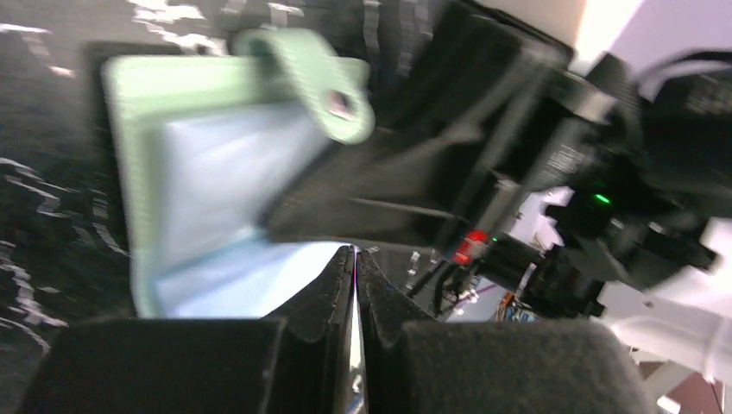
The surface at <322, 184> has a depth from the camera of 151 mm.
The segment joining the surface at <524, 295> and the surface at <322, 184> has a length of 345 mm.
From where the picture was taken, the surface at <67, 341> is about 33 mm away.
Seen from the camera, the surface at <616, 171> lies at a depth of 192 mm.
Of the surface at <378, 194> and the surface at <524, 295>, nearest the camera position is the surface at <378, 194>.
